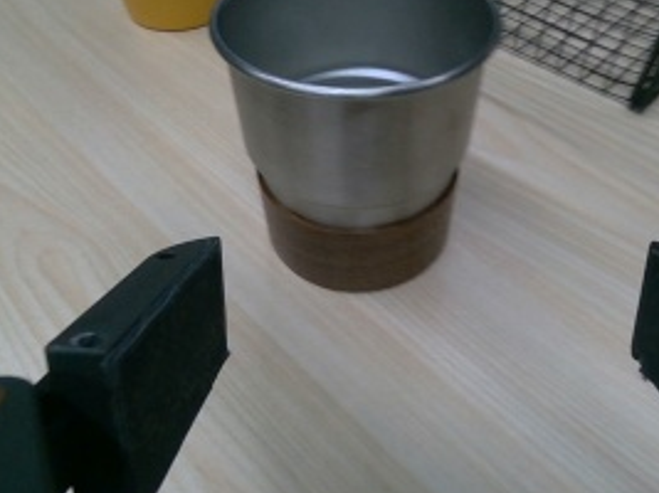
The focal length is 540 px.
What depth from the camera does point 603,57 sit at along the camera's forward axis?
27.4 centimetres

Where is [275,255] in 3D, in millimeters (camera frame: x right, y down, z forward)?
(-19, 3, 198)

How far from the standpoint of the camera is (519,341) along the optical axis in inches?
6.67

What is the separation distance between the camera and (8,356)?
17.8 cm

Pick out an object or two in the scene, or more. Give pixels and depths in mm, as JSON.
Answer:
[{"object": "steel cup", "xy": [356, 117], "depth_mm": 125}]

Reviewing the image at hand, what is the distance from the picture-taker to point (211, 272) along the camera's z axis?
0.090 m

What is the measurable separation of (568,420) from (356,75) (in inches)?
5.23

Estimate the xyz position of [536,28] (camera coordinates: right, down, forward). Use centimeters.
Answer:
(12.0, -12.6, 29.5)

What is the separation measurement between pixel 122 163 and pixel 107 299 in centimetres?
17.1

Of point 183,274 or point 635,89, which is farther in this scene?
point 635,89

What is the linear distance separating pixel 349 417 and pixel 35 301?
4.47 inches

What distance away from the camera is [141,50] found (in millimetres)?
290

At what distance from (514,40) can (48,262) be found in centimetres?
25.2

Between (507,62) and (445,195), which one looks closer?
(445,195)

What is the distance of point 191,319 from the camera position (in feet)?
0.276

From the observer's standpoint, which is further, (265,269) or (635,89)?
(635,89)

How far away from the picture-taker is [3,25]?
1.015ft

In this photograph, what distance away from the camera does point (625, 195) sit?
0.683 ft
